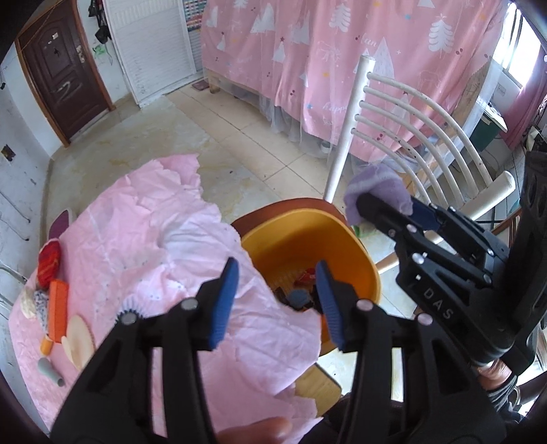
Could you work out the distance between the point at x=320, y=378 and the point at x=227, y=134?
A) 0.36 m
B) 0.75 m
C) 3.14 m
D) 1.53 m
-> D) 1.53 m
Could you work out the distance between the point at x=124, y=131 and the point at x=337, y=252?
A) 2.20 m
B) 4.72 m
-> A) 2.20 m
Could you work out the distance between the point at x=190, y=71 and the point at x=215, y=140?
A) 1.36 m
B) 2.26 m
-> A) 1.36 m
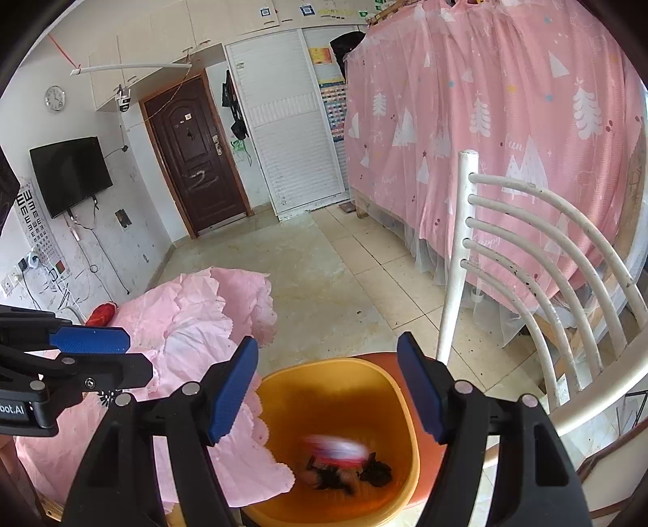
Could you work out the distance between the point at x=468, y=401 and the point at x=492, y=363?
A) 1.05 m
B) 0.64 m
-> A) 1.05 m
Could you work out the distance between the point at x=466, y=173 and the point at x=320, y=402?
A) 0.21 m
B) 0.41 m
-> B) 0.41 m
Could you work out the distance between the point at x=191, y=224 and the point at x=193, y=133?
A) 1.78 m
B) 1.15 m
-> B) 1.15 m
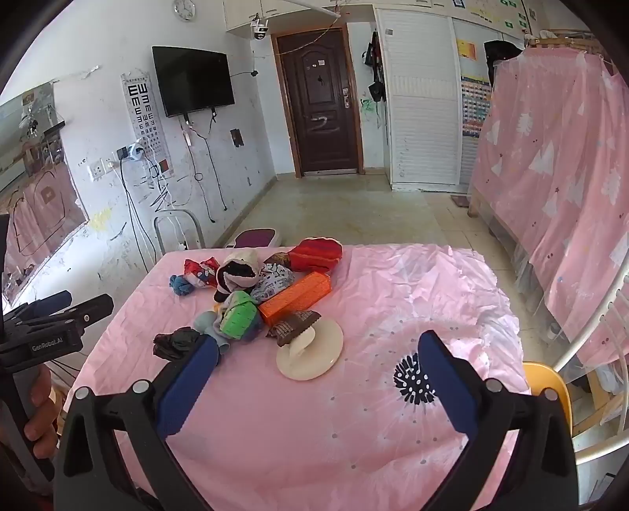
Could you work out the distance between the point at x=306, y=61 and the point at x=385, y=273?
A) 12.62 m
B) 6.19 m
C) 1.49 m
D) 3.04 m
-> D) 3.04 m
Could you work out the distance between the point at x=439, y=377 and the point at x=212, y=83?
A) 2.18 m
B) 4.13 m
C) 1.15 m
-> A) 2.18 m
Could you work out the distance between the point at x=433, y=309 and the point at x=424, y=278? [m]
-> 0.05 m
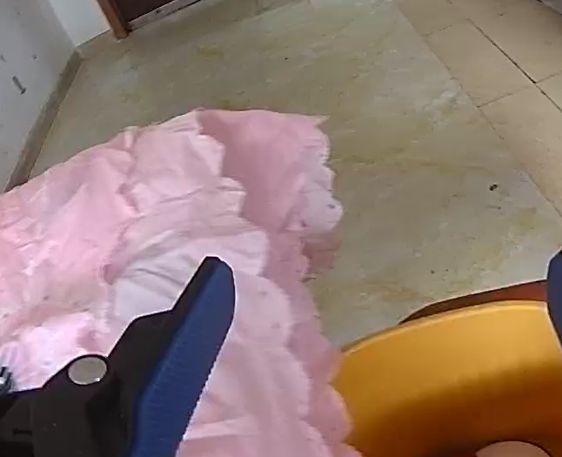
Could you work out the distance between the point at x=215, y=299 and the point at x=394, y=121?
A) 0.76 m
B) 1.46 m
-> B) 1.46 m
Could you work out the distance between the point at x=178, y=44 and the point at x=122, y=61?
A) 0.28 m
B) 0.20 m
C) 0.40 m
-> C) 0.40 m
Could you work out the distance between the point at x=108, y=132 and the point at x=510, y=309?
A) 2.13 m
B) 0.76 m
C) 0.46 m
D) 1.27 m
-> A) 2.13 m
